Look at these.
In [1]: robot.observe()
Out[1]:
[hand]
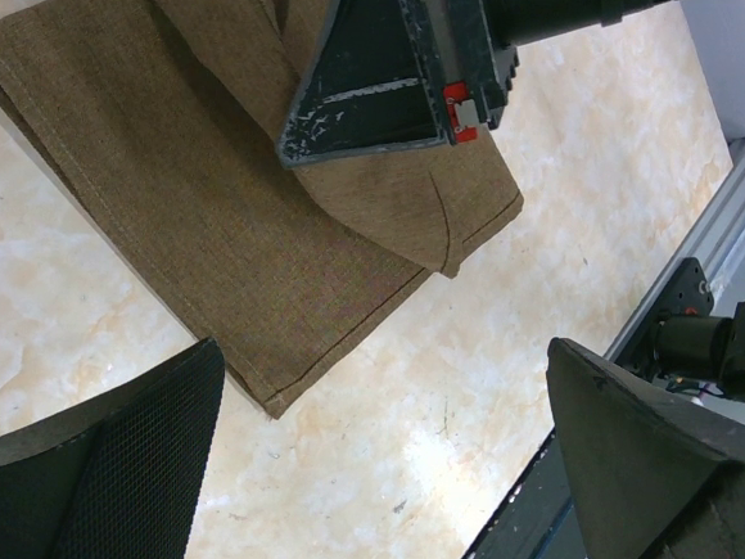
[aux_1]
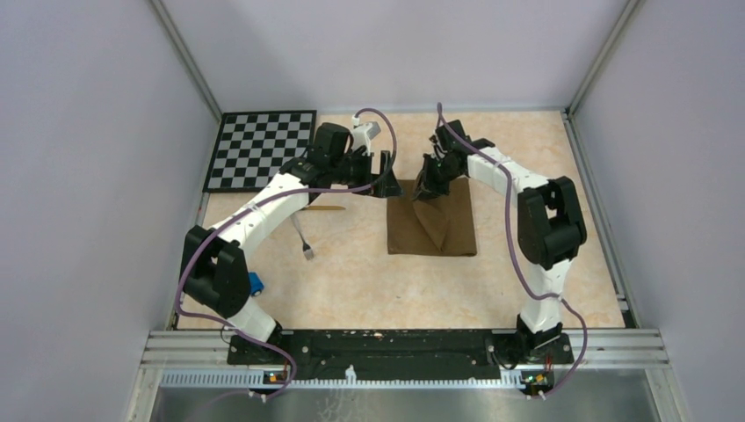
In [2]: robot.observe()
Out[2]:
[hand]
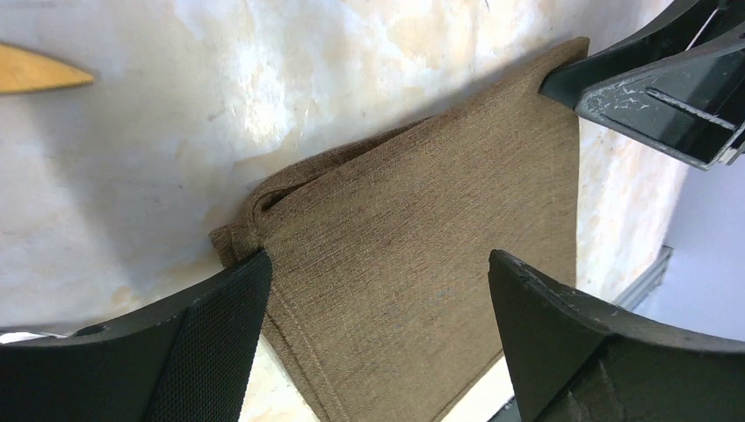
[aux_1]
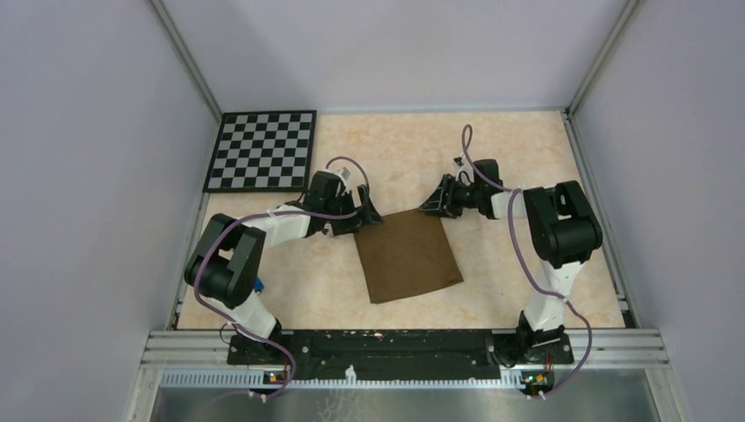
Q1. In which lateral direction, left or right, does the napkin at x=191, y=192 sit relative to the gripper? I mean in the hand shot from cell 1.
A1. left

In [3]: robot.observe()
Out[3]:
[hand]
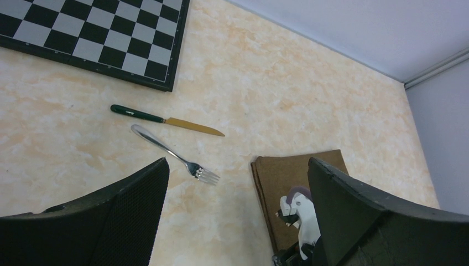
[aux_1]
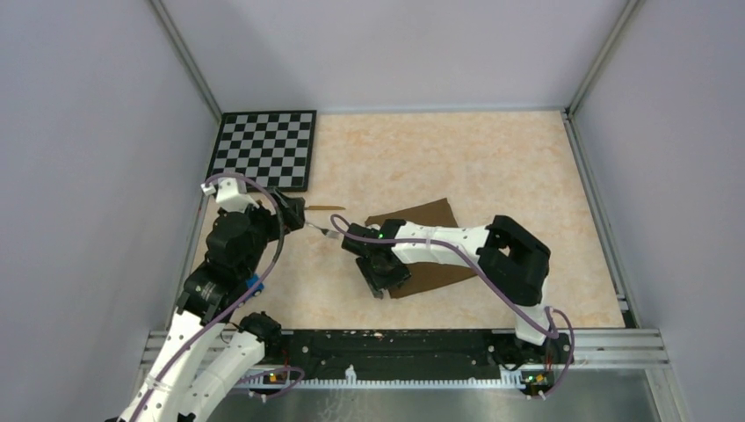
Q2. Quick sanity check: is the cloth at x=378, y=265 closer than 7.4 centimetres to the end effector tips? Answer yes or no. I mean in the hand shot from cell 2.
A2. yes

